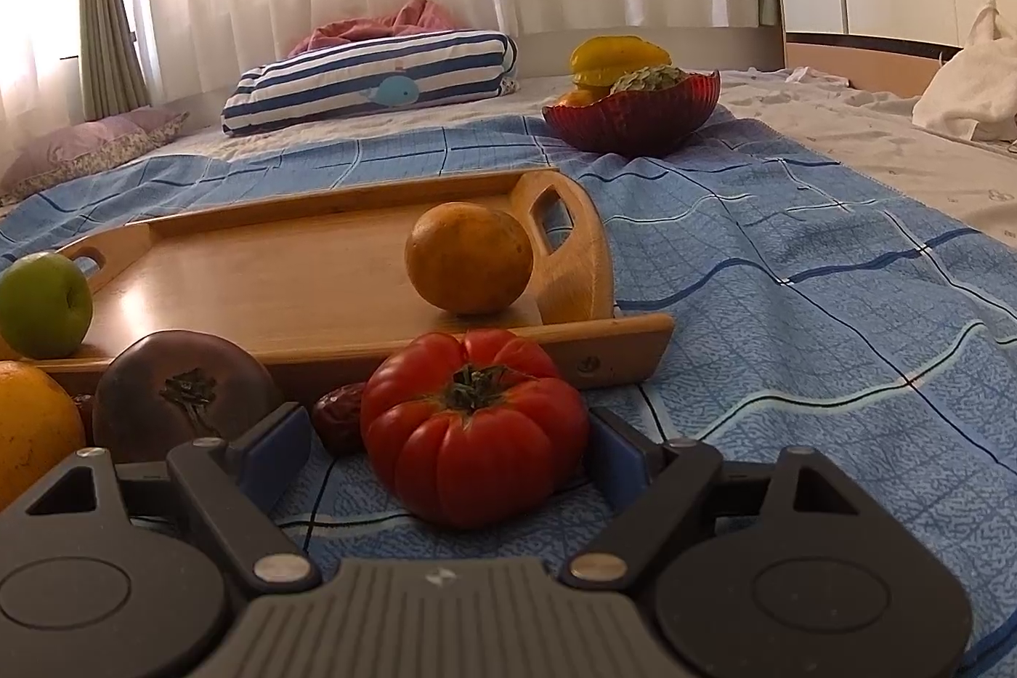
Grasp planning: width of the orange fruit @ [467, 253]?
5.3 cm.
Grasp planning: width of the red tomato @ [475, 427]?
5.3 cm.
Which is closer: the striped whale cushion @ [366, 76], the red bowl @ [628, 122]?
The red bowl.
